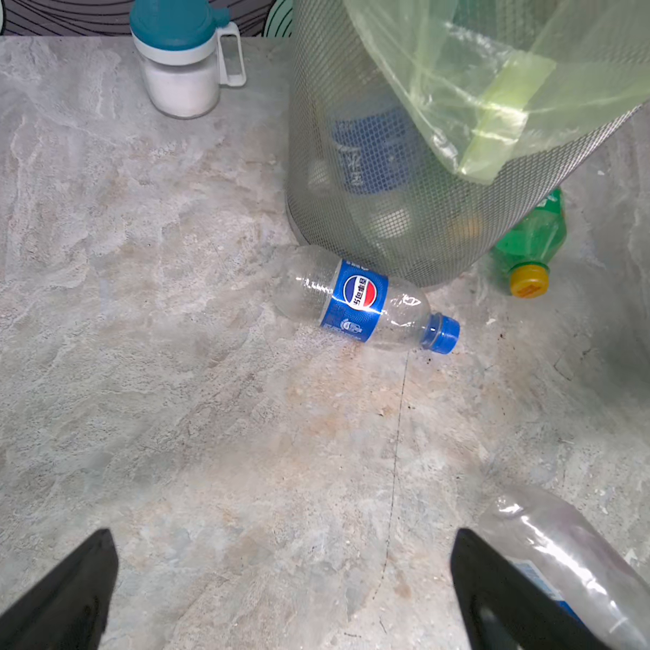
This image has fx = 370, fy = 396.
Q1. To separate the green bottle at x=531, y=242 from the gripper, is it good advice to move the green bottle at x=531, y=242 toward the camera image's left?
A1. no

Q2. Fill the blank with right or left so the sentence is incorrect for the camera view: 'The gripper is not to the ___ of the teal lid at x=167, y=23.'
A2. right

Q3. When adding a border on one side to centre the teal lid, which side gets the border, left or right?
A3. left

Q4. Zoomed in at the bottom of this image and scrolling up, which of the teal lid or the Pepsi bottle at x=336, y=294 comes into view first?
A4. the Pepsi bottle

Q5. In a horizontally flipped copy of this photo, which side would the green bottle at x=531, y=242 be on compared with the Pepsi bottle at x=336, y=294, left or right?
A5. left

